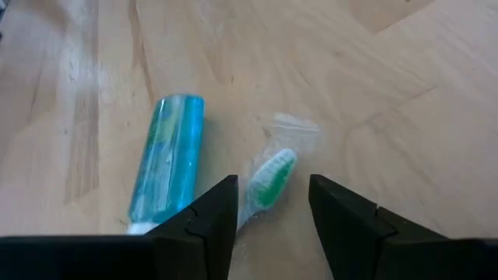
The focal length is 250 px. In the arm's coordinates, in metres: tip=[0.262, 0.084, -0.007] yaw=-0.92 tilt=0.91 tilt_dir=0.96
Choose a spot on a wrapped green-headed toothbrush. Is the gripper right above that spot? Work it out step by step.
Wrapped green-headed toothbrush: at (271, 179)
Where the gripper would land: (274, 184)
Gap right in the picture ~ -0.001 m
Gap up in the picture ~ 0.002 m
Picture right, in the arm's axes = (cos(yaw), sin(yaw)) = (cos(-0.92), sin(-0.92)) = (0.606, -0.796)
Picture up, in the arm's axes = (-sin(yaw), cos(yaw)) = (0.796, 0.606)
Move = gap right * picture right + gap up * picture up = -0.001 * (0.606, -0.796) + 0.002 * (0.796, 0.606) = (0.001, 0.002) m
New position = tip + move = (0.262, 0.084) + (0.001, 0.002) = (0.263, 0.086) m
Distance to move = sqrt(0.001**2 + 0.002**2) = 0.002 m
Lined up (within 0.02 m)? 0.002 < 0.02, so yes
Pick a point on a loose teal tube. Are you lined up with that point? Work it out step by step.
Loose teal tube: at (168, 159)
Where the gripper would land: (274, 184)
Gap right in the picture ~ -0.047 m
Gap up in the picture ~ 0.013 m
Picture right, in the arm's axes = (cos(yaw), sin(yaw)) = (cos(-0.92), sin(-0.92)) = (0.606, -0.796)
Picture up, in the arm's axes = (-sin(yaw), cos(yaw)) = (0.796, 0.606)
Move = gap right * picture right + gap up * picture up = -0.047 * (0.606, -0.796) + 0.013 * (0.796, 0.606) = (-0.018, 0.045) m
New position = tip + move = (0.262, 0.084) + (-0.018, 0.045) = (0.244, 0.129) m
Distance to move = sqrt((-0.018)**2 + 0.045**2) = 0.048 m
Lined up (within 0.02 m)? 0.048 >= 0.02, so no
